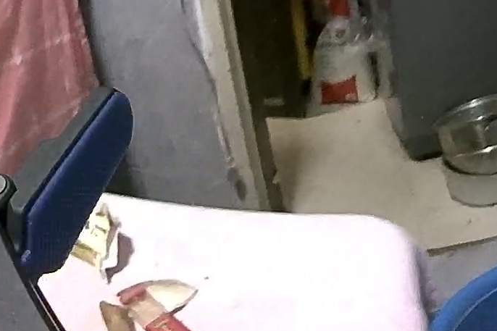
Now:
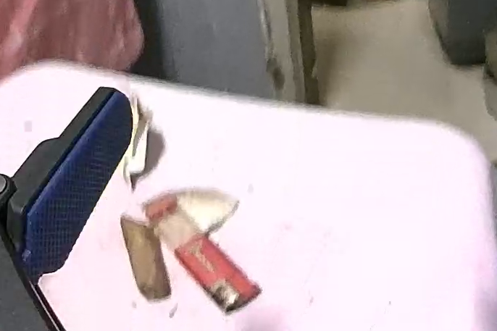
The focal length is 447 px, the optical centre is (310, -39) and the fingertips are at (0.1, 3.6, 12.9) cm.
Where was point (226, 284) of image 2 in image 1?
out of view
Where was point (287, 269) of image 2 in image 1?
out of view
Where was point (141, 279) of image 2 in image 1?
out of view
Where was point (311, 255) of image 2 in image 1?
[258, 326]
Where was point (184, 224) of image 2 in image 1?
[152, 307]
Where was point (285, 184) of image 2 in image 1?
[236, 273]
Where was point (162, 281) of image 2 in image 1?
out of view
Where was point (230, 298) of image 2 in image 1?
out of view
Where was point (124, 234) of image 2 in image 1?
[103, 315]
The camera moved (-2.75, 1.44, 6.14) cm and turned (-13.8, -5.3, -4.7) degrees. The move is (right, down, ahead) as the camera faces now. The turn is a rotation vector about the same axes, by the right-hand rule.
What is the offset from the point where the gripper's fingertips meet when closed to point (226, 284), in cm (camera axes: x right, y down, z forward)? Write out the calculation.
In image 1: out of view, so can't triangulate
Depth by eye ≈ 17.4 cm
Right of the camera ≈ -4.2 cm
Down from the camera ≈ 16.0 cm
Offset = (right, down, depth) - fingertips = (-4.2, 16.0, 17.4) - (0.1, 3.6, 12.9) = (-4.3, 12.4, 4.5) cm
Would the fingertips close on that exact spot? no
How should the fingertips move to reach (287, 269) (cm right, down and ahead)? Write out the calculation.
In image 1: out of view, so can't triangulate
Depth by eye ≈ 19.2 cm
Right of the camera ≈ -1.2 cm
Down from the camera ≈ 16.1 cm
Offset = (right, down, depth) - fingertips = (-1.2, 16.1, 19.2) - (0.1, 3.6, 12.9) = (-1.3, 12.5, 6.3) cm
Would the fingertips close on that exact spot? no
